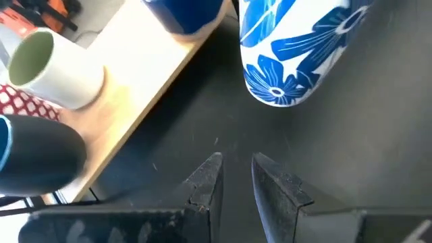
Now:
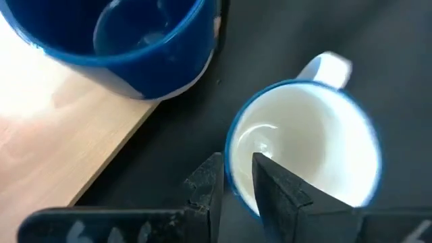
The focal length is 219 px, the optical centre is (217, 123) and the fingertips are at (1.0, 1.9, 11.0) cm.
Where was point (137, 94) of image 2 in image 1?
[181, 30]
